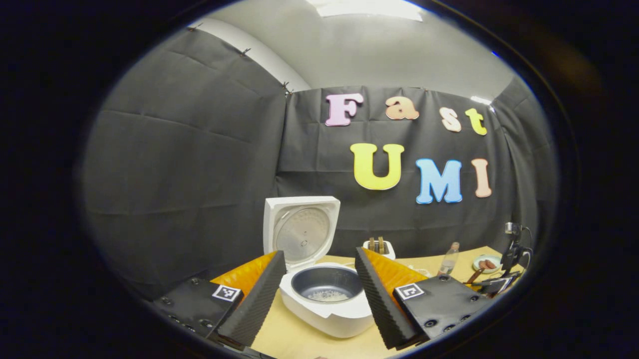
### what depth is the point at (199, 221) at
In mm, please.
That's 598mm.

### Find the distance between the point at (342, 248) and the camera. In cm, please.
Roughly 97.5cm from the viewpoint.

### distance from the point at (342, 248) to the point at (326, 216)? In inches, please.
Around 23.6in.

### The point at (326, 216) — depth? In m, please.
I'd say 0.523m.

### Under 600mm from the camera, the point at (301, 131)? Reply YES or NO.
NO

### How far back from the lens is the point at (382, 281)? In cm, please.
I'd say 8.2cm.

